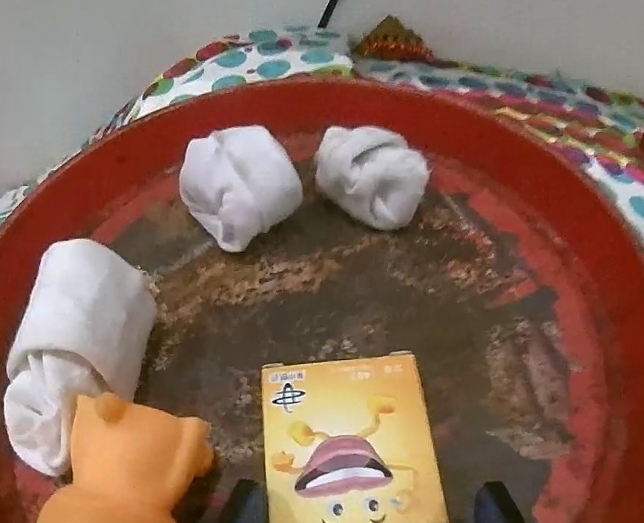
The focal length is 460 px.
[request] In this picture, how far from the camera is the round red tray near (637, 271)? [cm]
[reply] 16.7 cm.
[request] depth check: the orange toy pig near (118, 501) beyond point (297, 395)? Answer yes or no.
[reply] No.
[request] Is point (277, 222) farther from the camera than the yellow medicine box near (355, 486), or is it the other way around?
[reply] Point (277, 222).
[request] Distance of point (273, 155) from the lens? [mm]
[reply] 203 mm.
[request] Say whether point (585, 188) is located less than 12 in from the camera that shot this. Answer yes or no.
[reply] Yes.
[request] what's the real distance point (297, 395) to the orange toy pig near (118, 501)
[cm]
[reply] 6.3 cm.
